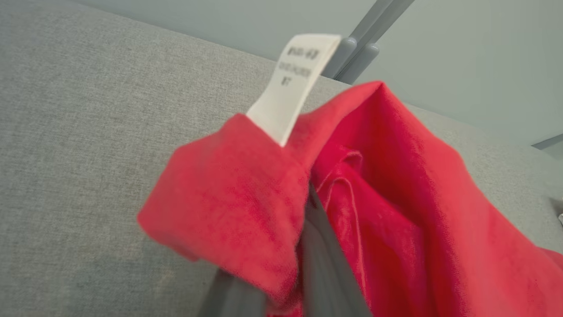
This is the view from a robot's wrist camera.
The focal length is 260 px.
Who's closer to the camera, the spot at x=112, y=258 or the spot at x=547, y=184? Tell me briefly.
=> Looks like the spot at x=112, y=258.
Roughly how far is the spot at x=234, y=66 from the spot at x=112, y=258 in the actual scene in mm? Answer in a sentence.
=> They're about 180 millimeters apart.
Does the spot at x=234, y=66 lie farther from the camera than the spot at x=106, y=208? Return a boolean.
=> True
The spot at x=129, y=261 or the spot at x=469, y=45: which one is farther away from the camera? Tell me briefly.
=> The spot at x=469, y=45, by depth.
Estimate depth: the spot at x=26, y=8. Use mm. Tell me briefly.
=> 184 millimeters from the camera.
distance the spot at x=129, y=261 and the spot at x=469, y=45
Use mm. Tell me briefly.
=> Roughly 744 millimeters.
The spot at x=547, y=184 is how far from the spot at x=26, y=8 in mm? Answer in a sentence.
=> They're about 672 millimeters apart.
